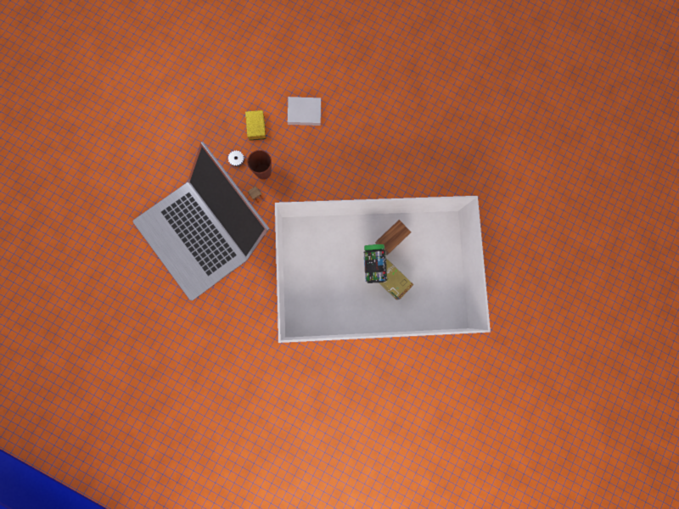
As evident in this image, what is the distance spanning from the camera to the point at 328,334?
136.5 centimetres

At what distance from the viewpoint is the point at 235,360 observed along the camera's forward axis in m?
1.344

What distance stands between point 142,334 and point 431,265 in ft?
3.109

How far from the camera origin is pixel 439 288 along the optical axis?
4.597ft

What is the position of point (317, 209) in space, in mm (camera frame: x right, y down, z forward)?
(-67, -140, 1324)

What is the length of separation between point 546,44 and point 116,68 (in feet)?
4.958

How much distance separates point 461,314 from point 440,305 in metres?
0.074

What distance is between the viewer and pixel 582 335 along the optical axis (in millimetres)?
1402

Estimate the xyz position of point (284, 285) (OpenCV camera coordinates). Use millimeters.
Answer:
(-176, 100, 1381)

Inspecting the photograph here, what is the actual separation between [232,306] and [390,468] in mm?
700

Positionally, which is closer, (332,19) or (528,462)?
(528,462)

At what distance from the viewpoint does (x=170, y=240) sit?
137.7 centimetres

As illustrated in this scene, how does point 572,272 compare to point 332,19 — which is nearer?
point 572,272

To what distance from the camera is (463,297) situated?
1400mm

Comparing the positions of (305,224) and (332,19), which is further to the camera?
(332,19)

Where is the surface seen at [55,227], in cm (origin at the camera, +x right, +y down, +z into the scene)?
(-91.3, -8.6, 137.9)

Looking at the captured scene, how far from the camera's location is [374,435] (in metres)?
1.331

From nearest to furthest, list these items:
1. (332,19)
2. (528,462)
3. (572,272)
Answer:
(528,462) → (572,272) → (332,19)

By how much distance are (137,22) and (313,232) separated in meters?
0.962

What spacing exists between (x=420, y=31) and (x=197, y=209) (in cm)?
100.3

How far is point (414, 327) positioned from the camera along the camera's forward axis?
138.0 centimetres

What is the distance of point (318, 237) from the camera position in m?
1.407

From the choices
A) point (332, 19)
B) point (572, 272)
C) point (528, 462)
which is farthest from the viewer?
point (332, 19)
